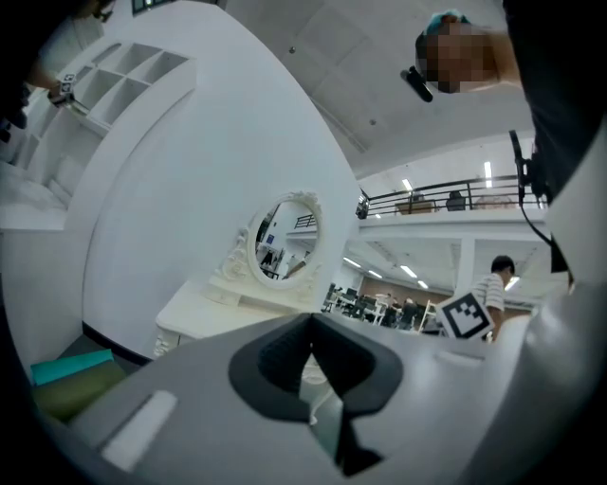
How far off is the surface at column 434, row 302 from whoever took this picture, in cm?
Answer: About 454.6 centimetres from the camera.
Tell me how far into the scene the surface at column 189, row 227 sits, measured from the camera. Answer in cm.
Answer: It's roughly 65.0 centimetres from the lens.
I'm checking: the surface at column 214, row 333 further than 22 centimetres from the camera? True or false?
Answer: true
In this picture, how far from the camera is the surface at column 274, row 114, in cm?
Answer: Its depth is about 84.1 centimetres.
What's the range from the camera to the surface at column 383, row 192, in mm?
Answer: Somewhere near 5319 millimetres.
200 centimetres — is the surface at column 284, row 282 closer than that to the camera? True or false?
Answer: true
